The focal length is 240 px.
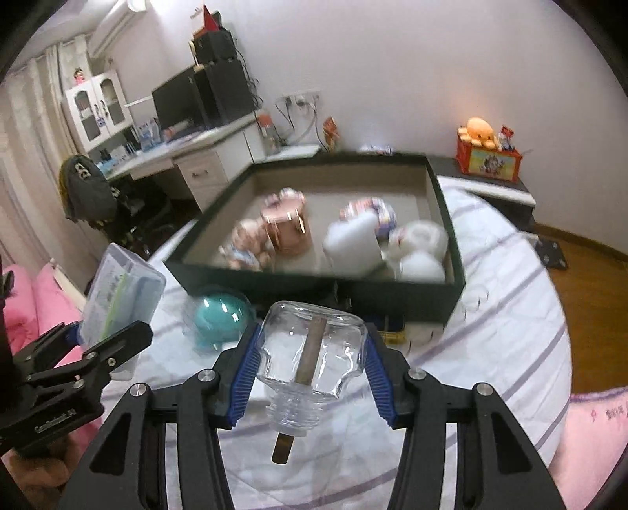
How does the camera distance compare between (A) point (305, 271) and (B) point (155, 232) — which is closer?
(A) point (305, 271)

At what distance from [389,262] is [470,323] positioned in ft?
0.31

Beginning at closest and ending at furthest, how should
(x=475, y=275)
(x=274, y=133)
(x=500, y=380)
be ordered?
(x=500, y=380) → (x=475, y=275) → (x=274, y=133)

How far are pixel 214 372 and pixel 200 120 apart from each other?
1686 millimetres

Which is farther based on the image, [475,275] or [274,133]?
[274,133]

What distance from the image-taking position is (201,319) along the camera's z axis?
7.94 inches

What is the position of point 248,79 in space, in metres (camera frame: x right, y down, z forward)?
(-0.364, -1.129, 1.086)

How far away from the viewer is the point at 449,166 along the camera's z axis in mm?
999

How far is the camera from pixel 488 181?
0.87 meters

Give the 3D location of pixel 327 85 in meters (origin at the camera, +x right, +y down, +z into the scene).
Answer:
(0.099, -0.993, 1.036)

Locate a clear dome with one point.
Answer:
[224,318]

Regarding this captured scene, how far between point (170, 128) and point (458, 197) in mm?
2029

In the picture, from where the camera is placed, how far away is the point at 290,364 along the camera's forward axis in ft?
0.35

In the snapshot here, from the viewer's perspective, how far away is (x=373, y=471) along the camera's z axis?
113mm

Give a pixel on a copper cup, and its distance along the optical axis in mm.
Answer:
(289, 228), 247 mm

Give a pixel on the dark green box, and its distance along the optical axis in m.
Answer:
(455, 251), 0.165 m

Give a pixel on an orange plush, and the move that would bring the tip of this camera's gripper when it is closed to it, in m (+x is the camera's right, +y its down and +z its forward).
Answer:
[477,132], offset (0.764, -0.661, 0.643)

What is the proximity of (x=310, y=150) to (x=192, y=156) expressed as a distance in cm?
65.4

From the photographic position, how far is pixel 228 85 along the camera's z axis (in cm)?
96.4

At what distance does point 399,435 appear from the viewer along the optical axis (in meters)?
0.13

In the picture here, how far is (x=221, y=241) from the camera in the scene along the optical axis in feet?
1.03
